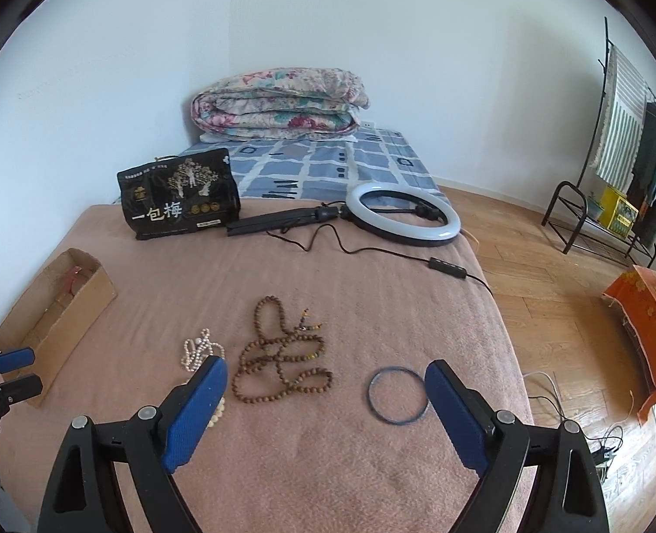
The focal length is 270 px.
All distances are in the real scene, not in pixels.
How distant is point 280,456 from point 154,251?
41.5cm

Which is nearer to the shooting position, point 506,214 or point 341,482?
point 341,482

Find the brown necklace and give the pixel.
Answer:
(282, 359)

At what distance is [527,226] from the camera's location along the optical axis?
1332 millimetres

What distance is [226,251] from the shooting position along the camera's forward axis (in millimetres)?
433

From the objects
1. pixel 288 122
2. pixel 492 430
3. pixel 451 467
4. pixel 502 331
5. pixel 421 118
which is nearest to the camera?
pixel 492 430

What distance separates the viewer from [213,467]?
0.608 feet

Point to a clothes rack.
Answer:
[603, 97]

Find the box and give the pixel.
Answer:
[56,315]

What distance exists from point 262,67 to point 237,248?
1370mm

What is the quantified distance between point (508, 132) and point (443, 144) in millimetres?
477

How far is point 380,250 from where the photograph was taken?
17.81 inches

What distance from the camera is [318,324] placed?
32.5 cm

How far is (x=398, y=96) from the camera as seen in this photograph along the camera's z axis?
50.08 inches

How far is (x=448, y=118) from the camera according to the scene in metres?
1.30

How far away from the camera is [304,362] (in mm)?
287

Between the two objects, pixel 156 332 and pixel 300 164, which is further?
pixel 300 164

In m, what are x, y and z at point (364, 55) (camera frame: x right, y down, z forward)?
(0.202, -1.167, 1.133)

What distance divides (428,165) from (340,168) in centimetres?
99.2

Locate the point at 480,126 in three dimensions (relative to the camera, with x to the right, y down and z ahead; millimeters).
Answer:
(936, -873, 1291)
